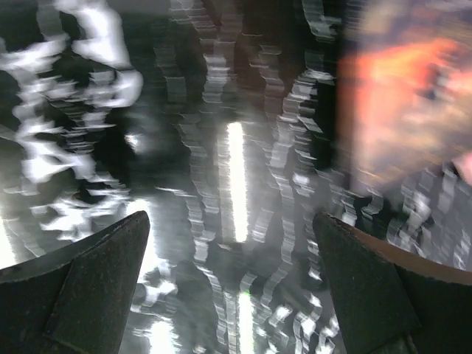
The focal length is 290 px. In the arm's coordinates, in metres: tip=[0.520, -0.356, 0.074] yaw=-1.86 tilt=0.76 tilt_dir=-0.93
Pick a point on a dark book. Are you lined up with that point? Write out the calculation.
Dark book: pixel (405, 63)
Spot straight below the gripper: (195, 188)
Offset right in the picture ≈ 0.132 m
Offset up in the picture ≈ 0.083 m
Picture right, in the arm's axes = (cos(yaw), sin(yaw)) = (cos(-1.86), sin(-1.86)) = (-0.285, -0.958)
Picture up, in the arm's axes = (-sin(yaw), cos(yaw)) = (0.958, -0.285)
Move = offset right · picture right + offset up · picture up = 0.132 · (-0.285, -0.958) + 0.083 · (0.958, -0.285) = (0.042, -0.150) m
Target = tip + move = (0.520, -0.356) + (0.042, -0.150) = (0.562, -0.506) m
Length of the move = √(0.042² + (-0.150)²) = 0.156 m
Lined up (within 0.02 m)? 0.156 ≥ 0.02, so no
